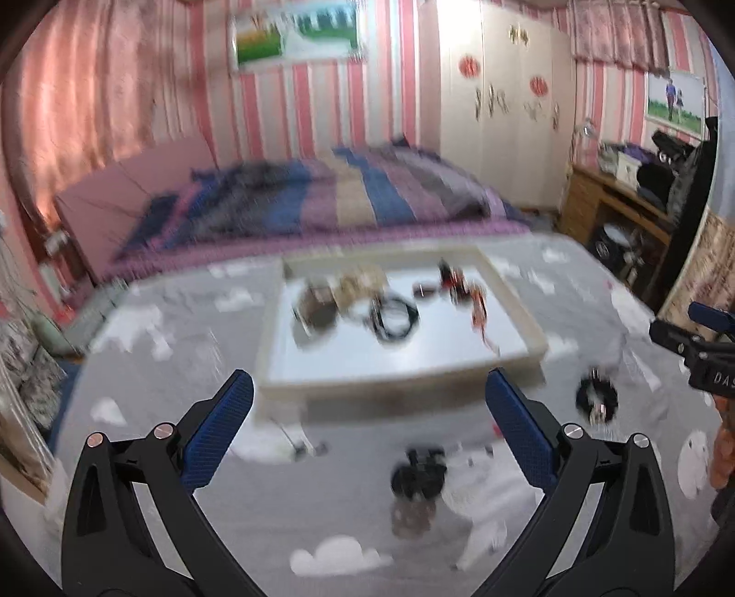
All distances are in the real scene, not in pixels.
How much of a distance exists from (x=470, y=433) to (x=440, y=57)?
2.588 m

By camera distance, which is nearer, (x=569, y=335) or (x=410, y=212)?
(x=569, y=335)

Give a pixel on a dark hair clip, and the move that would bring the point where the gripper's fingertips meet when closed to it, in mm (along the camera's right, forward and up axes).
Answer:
(418, 473), offset (39, 51, -102)

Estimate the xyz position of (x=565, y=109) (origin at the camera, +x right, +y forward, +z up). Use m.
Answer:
(2.027, 1.900, 1.879)

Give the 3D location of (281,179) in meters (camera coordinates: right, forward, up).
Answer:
(-0.526, 1.594, 0.697)

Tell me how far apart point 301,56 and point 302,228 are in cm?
219.0

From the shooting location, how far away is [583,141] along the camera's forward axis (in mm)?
1986

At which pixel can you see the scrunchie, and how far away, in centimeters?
(597, 400), 24.4 centimeters

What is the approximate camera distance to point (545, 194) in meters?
2.514

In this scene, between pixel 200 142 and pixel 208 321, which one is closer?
pixel 208 321

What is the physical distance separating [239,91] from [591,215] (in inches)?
133.96

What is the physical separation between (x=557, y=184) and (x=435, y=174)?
1.876 metres

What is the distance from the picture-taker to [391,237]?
3.723ft

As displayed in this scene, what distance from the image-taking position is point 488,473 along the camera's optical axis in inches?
8.14

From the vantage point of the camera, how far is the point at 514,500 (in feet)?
0.588

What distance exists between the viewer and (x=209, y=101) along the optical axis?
2.067 meters

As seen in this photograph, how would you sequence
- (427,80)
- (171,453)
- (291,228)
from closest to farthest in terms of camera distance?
(171,453)
(291,228)
(427,80)

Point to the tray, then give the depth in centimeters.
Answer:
[507, 305], 37.5 centimeters

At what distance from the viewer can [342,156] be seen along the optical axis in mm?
2176

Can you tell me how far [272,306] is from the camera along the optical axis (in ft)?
1.167
